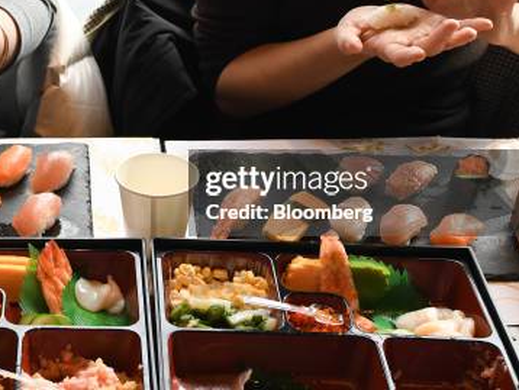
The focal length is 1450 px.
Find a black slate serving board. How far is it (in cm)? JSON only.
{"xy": [428, 200], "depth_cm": 135.8}
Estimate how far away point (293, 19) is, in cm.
154.2
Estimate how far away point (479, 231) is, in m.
1.326
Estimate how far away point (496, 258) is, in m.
1.298
